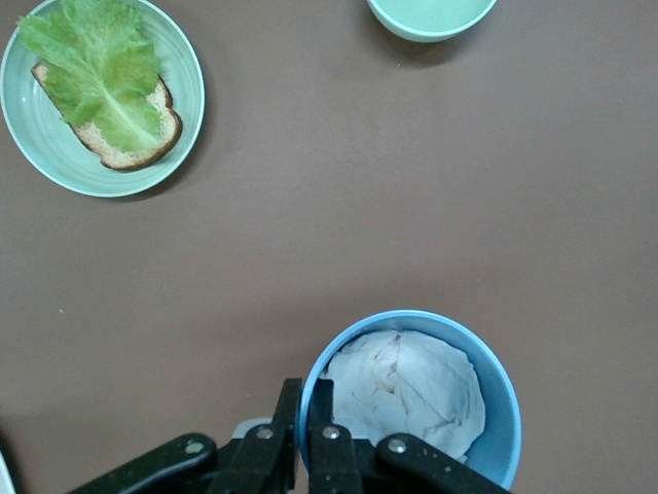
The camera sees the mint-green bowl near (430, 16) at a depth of 38.3 centimetres.
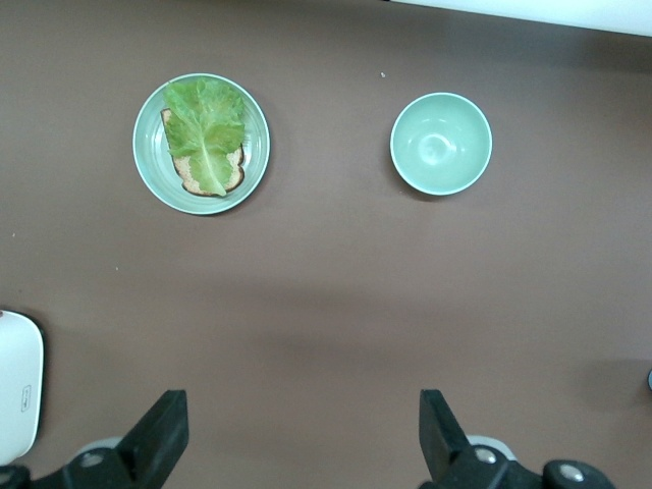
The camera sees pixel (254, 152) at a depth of 57.9 centimetres.
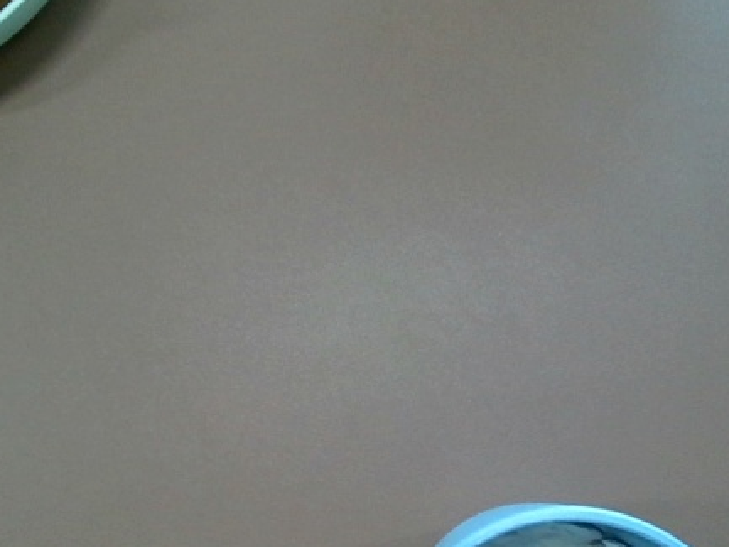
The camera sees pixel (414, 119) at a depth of 26.7 centimetres.
